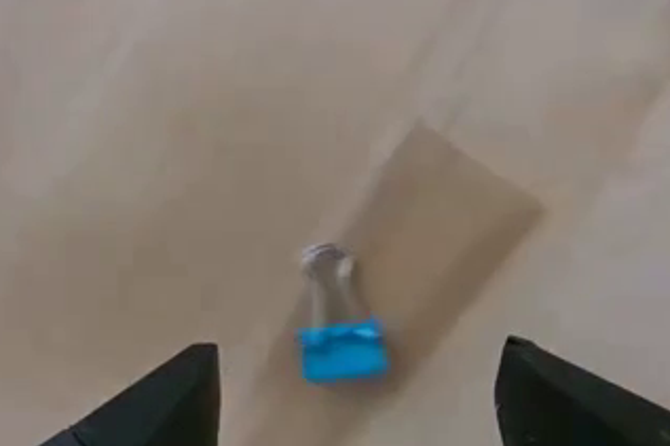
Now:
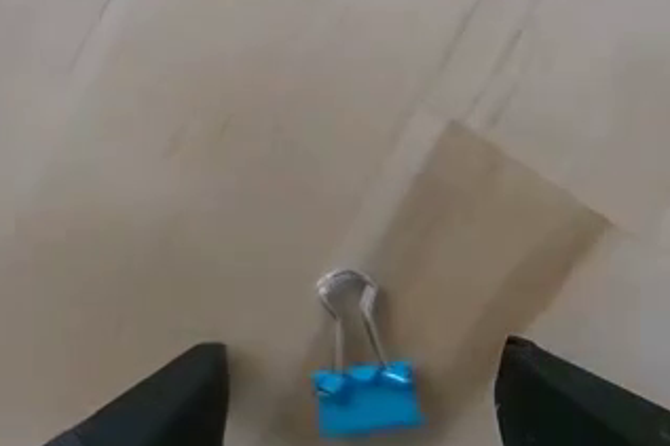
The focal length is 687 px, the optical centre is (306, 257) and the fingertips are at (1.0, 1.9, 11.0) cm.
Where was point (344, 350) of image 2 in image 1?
[322, 310]
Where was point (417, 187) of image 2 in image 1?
[386, 176]
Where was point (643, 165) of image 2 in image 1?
[572, 162]
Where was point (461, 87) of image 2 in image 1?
[425, 95]
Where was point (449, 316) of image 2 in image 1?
[411, 282]
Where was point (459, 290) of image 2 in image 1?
[421, 261]
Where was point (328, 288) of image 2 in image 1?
[311, 258]
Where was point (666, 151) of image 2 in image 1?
[591, 151]
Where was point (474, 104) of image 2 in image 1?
[435, 110]
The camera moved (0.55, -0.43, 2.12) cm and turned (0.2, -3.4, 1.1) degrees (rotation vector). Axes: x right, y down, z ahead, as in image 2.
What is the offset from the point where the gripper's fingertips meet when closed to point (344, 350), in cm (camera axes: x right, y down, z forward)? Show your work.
Match in image 1: (322, 310)
Lens distortion: small
Without the rotation = (322, 310) rotated by (-0.2, 3.4, -1.1) degrees = (364, 312)
Disparity in y = 312 - 350 = -38 px
Pixels from centre = 312 - 257 = 55 px
Depth = (focal length * move down - pixels from centre * move ahead) / disparity = (687 * (-0.43) - 55 * 2.12) / (-38) = (-295.41 - 116.6) / (-38) = -412.01 / (-38) = 10.8 cm
Right of the camera = (x - centre x) * depth / focal length = (344 - 306) * 10.8 / 687 = 0.6 cm
Down from the camera = (y - centre y) * depth / focal length = (350 - 257) * 10.8 / 687 = 1.5 cm
From the fingertips = (right, down, depth) - fingertips = (0.6, 1.5, 10.8) - (1.0, 1.9, 11.0) = (-0.4, -0.4, -0.2) cm
Between the fingers? yes
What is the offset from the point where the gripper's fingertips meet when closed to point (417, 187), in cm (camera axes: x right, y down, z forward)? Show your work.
Match in image 1: (386, 176)
Lens distortion: small
Without the rotation = (386, 176) rotated by (-0.2, 3.4, -1.1) degrees = (426, 176)
Disparity in y = 176 - 187 = -11 px
Pixels from centre = 176 - 257 = -81 px
Depth = (focal length * move down - pixels from centre * move ahead) / disparity = (687 * (-0.43) - (-81) * 2.12) / (-11) = (-295.41 - (-171.72)) / (-11) = -123.69 / (-11) = 11.2 cm
Right of the camera = (x - centre x) * depth / focal length = (417 - 306) * 11.2 / 687 = 1.8 cm
Down from the camera = (y - centre y) * depth / focal length = (187 - 257) * 11.2 / 687 = -1.1 cm
From the fingertips = (right, down, depth) - fingertips = (1.8, -1.1, 11.2) - (1.0, 1.9, 11.0) = (0.8, -3.0, 0.2) cm
Between the fingers? no
